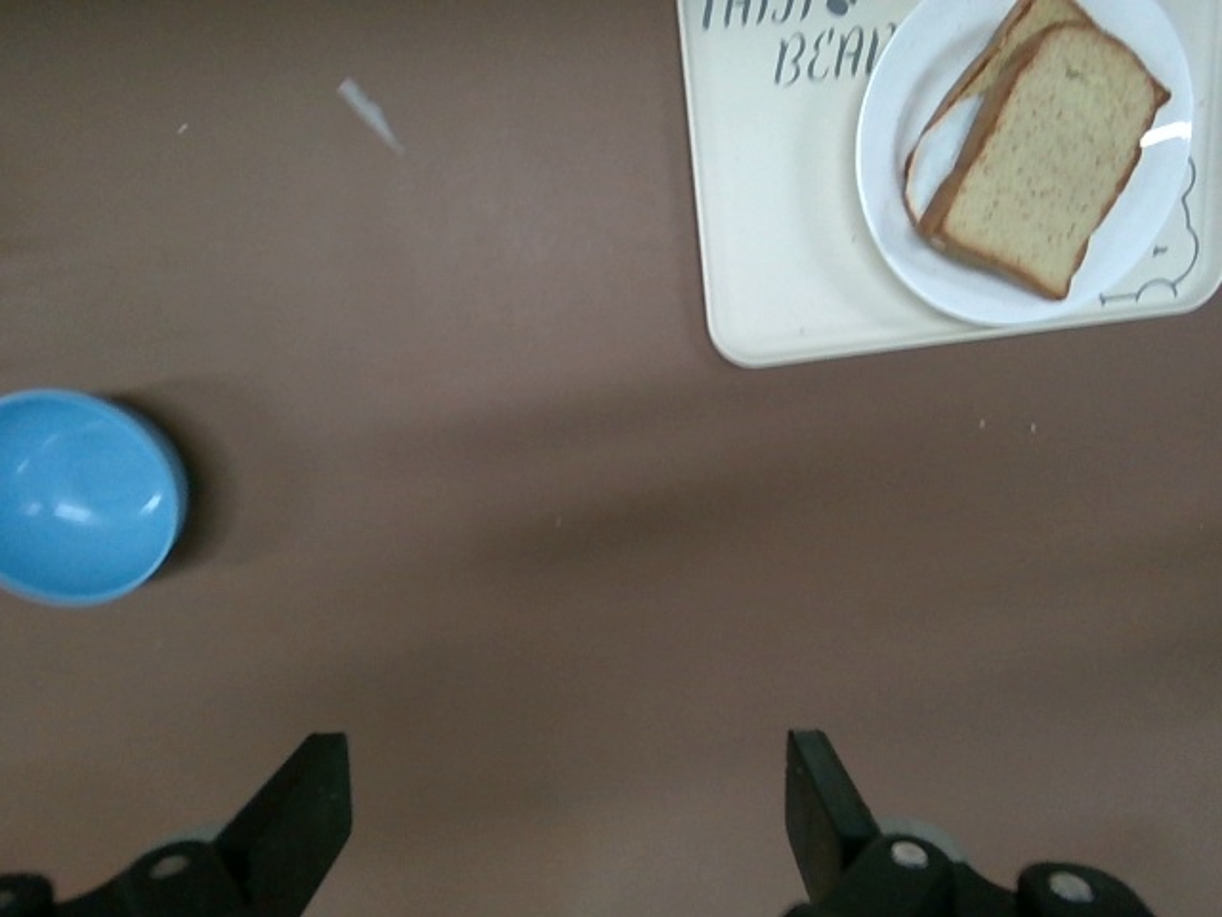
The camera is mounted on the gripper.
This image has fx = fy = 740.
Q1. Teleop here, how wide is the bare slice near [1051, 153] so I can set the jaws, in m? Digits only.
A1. 0.102

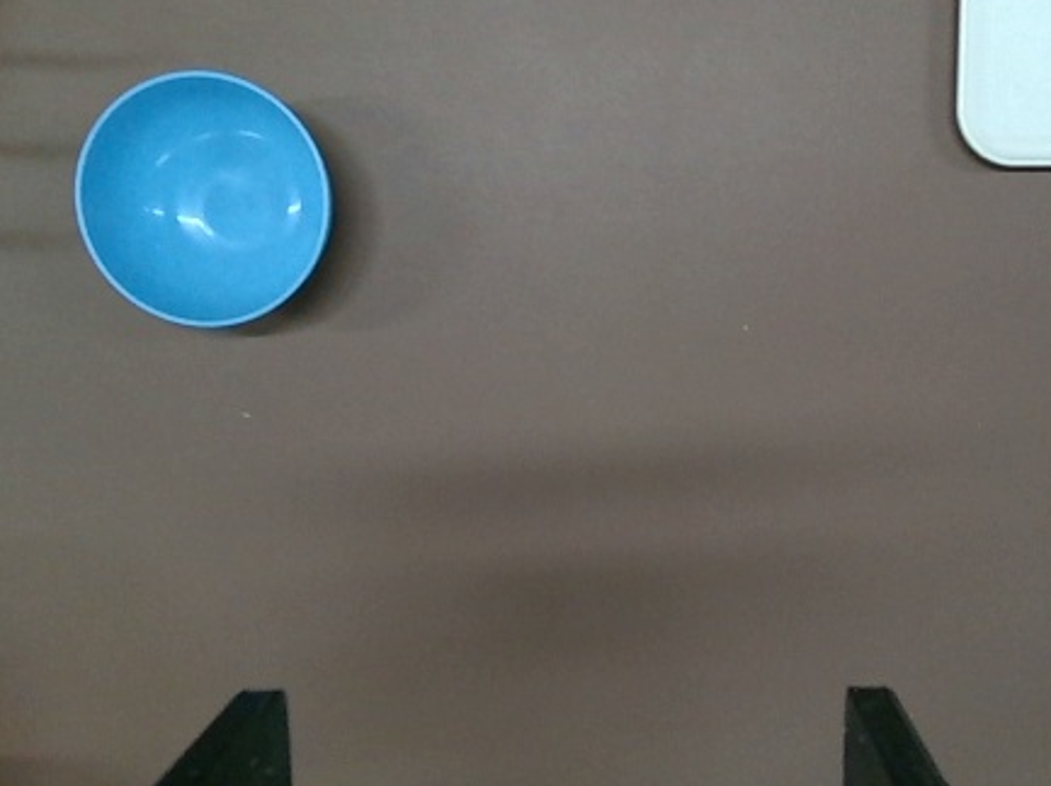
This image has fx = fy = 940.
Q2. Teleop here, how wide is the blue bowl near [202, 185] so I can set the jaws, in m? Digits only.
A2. 0.130

